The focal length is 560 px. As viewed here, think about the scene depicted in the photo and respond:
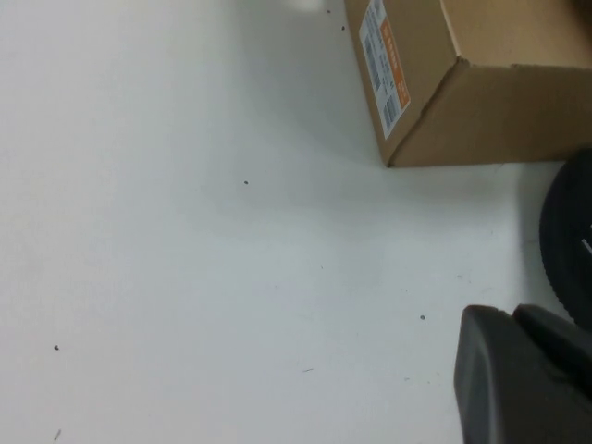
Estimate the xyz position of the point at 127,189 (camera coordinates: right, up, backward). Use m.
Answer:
(-0.115, 0.032, -0.393)

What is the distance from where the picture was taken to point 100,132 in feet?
1.335

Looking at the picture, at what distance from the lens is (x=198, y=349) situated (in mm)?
358

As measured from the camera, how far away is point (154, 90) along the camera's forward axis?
43.1cm

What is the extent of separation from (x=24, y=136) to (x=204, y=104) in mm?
130

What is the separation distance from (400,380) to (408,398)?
0.012 meters

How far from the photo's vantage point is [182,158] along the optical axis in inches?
16.18

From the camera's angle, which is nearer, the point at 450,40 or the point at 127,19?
the point at 450,40

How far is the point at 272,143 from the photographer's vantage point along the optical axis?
0.431 meters

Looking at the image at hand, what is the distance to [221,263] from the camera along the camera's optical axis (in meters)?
0.384

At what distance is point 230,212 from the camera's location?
0.401 metres

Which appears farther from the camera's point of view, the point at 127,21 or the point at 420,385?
the point at 127,21

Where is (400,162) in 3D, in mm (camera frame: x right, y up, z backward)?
(84, 56, -433)

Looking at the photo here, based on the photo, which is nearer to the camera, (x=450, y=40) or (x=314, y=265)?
(x=450, y=40)

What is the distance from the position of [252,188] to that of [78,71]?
0.158 metres

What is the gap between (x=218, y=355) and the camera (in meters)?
0.359

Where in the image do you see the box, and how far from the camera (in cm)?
(481, 83), 34.8 cm

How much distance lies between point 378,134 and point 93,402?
0.280m
